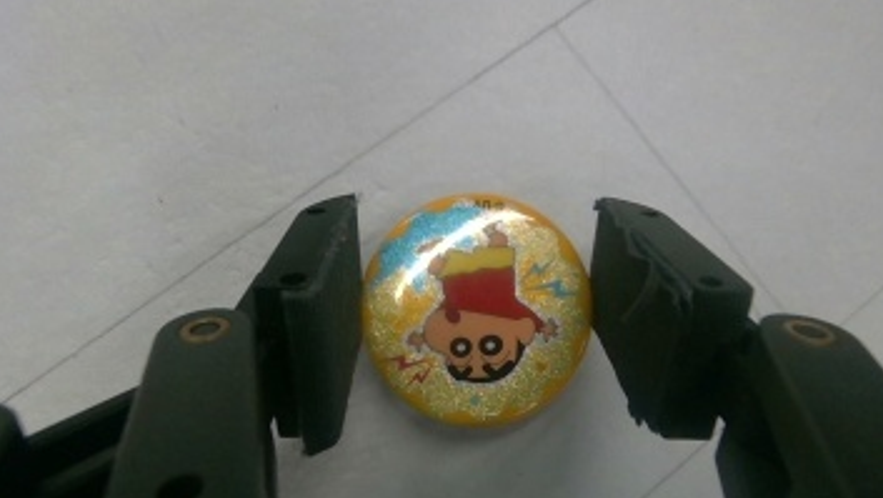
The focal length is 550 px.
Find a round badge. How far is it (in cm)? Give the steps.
Pixel: (479, 289)
Endpoints: (476, 193), (476, 424)
Apparent size = 424 - 193 = 231 px
True size ~ 4.0 cm
Distance from the camera = focal length * true size / apparent size = 550 * 4.0 / 231 = 9.5 cm
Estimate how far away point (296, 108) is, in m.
0.117
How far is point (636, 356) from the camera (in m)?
0.089
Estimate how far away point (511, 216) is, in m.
0.095
